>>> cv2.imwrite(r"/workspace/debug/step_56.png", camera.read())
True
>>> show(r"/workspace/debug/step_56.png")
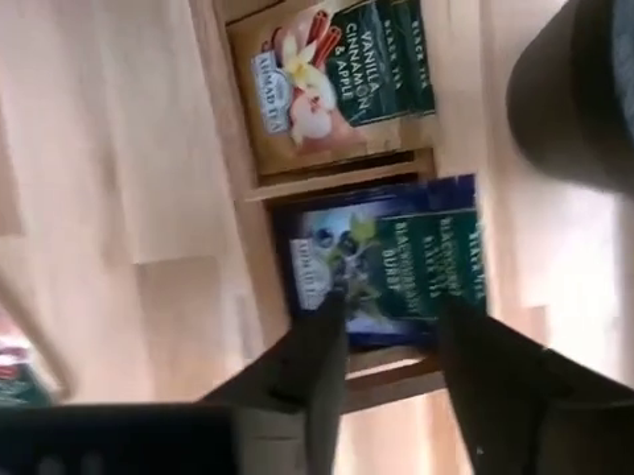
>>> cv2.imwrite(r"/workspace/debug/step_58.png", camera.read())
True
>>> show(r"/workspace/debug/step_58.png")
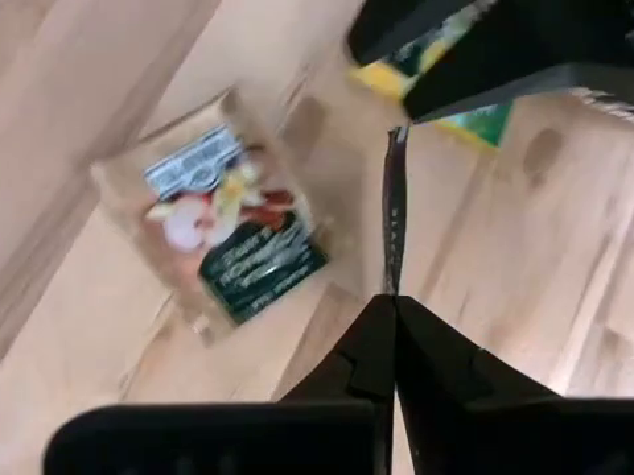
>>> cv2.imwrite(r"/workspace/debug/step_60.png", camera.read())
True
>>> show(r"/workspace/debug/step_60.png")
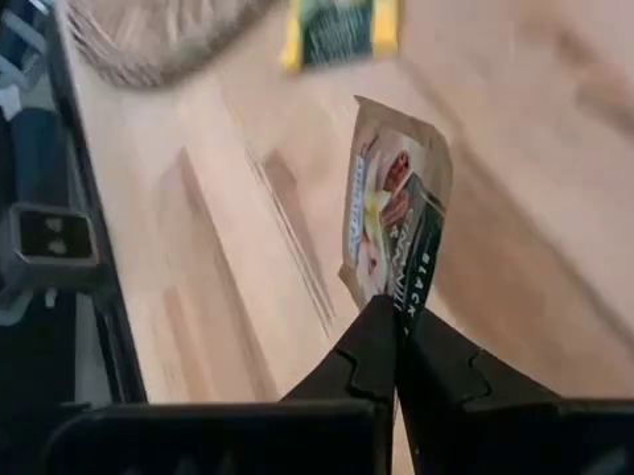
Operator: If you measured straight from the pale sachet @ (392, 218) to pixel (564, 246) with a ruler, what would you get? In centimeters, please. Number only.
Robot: 6.3
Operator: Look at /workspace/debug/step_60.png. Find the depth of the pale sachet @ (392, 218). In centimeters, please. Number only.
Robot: 10.6
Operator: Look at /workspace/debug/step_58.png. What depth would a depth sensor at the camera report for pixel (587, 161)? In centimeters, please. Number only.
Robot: 20.5
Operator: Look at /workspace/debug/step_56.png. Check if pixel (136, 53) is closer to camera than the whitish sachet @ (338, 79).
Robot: no
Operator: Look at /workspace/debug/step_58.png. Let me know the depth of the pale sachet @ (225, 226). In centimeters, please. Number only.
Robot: 16.6
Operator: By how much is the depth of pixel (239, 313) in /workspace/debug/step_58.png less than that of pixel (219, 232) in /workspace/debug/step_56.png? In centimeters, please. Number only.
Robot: 4.1
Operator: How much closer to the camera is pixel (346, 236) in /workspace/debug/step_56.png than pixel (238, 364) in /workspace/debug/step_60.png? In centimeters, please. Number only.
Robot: 3.6
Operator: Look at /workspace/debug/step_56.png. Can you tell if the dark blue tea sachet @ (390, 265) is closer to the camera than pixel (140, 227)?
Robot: yes
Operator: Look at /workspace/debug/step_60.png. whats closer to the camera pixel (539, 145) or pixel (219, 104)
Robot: pixel (539, 145)
